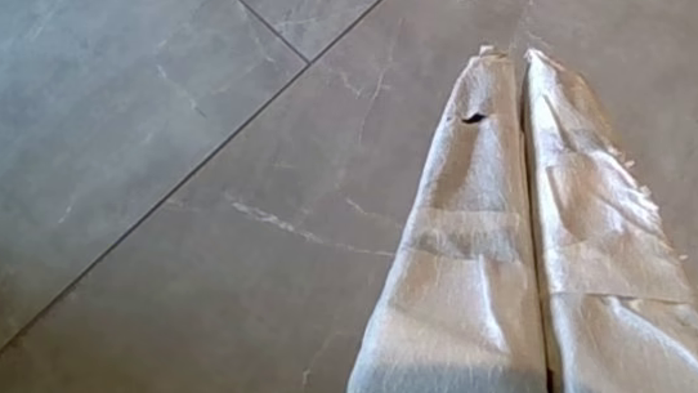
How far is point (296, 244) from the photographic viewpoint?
725 millimetres

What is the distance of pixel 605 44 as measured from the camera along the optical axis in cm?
73.9

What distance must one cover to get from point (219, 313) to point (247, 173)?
0.12m

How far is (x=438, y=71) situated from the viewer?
0.75 m

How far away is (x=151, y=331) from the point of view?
2.366 feet

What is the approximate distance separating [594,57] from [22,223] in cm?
52.3

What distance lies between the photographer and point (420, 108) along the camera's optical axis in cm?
74.4

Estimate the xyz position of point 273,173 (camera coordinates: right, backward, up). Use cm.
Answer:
(-6.4, -74.4, 2.1)

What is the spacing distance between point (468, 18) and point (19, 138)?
418 mm

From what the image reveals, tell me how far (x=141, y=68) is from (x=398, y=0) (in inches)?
9.65

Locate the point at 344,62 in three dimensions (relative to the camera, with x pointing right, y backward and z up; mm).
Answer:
(-3, -764, 123)

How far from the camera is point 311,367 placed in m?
0.70

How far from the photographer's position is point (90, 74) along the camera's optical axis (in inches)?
31.00

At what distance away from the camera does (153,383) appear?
709 millimetres

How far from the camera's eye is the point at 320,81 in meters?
0.76

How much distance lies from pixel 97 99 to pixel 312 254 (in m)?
0.25

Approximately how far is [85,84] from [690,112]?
54.8cm

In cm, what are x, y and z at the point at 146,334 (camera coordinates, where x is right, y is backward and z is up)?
(-16.4, -72.1, -11.2)
